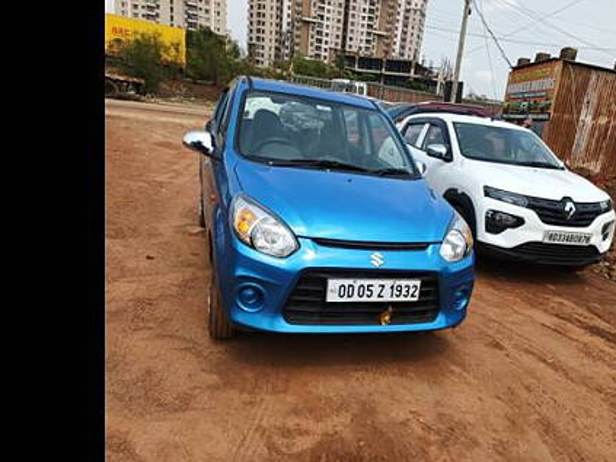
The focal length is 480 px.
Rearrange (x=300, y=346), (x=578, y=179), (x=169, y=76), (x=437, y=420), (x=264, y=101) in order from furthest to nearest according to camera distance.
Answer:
1. (x=169, y=76)
2. (x=578, y=179)
3. (x=264, y=101)
4. (x=300, y=346)
5. (x=437, y=420)

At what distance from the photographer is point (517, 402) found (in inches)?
102

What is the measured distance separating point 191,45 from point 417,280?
3841 cm

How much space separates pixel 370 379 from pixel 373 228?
2.84 feet

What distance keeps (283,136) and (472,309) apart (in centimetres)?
205

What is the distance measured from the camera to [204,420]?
2315mm

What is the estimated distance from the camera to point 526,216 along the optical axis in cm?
441

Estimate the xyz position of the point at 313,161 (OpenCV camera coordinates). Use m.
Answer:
(0.05, -0.48, 3.40)

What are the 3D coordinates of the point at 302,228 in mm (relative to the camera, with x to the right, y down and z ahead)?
(-27, -13, 2550)

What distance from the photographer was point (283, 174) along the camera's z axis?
3053 mm

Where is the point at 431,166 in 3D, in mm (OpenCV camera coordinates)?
(1442, -747, 5577)

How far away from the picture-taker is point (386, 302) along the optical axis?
259 centimetres

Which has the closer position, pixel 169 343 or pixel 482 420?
pixel 482 420

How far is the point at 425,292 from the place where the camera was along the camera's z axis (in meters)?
2.68

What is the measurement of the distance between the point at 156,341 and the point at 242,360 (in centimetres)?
58

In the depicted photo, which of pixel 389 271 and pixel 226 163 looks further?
pixel 226 163

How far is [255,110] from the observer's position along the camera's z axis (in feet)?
12.4

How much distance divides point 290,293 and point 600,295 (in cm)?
380

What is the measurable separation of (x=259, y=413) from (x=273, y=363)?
1.45ft

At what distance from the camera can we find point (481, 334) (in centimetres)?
340

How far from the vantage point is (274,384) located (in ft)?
8.53

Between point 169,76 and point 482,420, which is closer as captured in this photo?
point 482,420

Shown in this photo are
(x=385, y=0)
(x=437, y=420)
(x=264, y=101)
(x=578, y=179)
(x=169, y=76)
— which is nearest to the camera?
(x=437, y=420)
